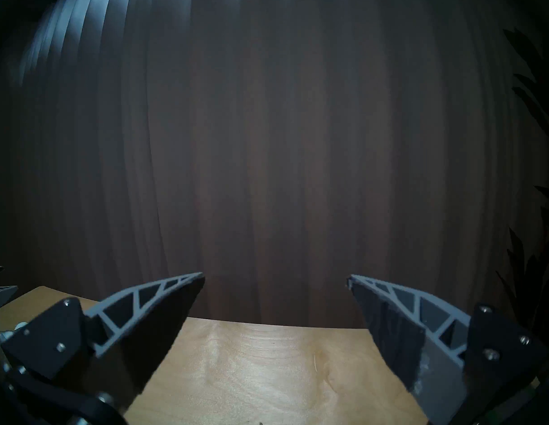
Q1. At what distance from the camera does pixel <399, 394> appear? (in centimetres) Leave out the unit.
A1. 23.6

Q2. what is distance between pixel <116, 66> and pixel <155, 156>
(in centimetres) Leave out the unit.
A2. 53.4

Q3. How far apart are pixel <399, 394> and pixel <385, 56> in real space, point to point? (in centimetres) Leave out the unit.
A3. 93.4

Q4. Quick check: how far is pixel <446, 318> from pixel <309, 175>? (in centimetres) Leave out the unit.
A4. 78.0

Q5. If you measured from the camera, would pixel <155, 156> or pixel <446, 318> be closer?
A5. pixel <446, 318>

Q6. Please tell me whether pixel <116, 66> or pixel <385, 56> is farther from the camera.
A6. pixel <116, 66>

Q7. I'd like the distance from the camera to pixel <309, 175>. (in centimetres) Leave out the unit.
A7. 81.7

